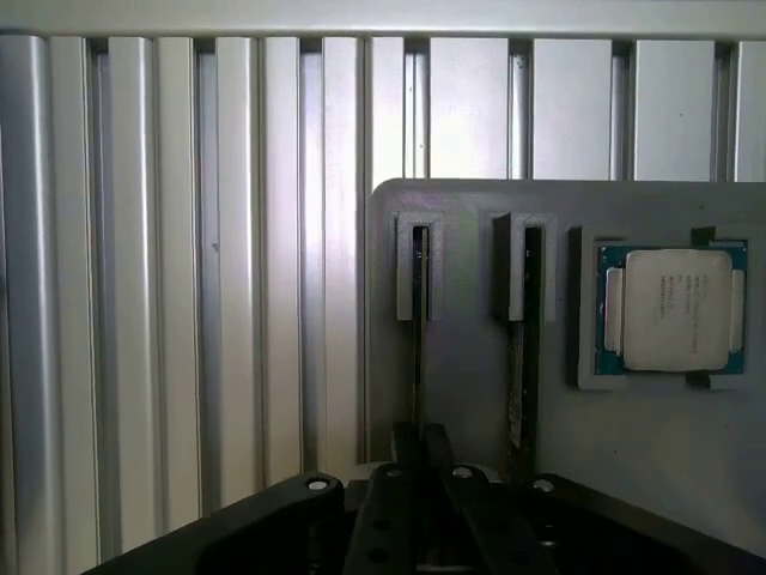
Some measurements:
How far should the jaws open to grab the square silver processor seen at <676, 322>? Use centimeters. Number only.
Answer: 3.8
